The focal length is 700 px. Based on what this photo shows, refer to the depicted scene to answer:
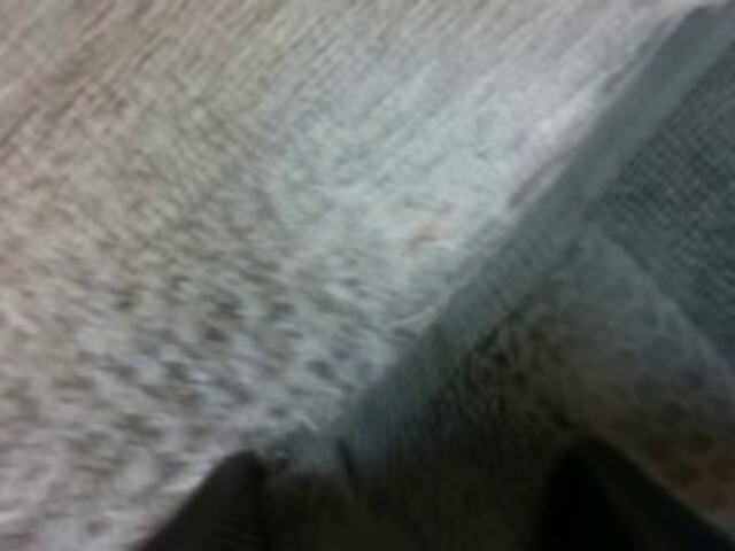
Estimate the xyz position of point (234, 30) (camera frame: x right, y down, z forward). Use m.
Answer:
(-0.019, -0.034, 0.093)

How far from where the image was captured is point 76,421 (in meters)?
0.102

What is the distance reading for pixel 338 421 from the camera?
0.339ft

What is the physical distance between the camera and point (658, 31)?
98mm

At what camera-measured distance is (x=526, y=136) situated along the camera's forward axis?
0.100 m

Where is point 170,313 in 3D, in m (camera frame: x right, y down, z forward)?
(-0.030, 0.004, 0.100)

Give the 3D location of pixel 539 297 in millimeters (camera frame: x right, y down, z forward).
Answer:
(23, 1, 102)

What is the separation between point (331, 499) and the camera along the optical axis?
0.104 metres

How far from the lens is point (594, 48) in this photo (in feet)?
0.324

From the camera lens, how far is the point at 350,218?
101 millimetres

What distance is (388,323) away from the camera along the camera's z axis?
0.334ft

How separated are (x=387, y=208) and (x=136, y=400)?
1.78 inches

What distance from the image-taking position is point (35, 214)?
0.095 metres

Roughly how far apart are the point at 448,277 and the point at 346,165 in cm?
2.2

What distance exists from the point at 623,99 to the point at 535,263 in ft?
0.085
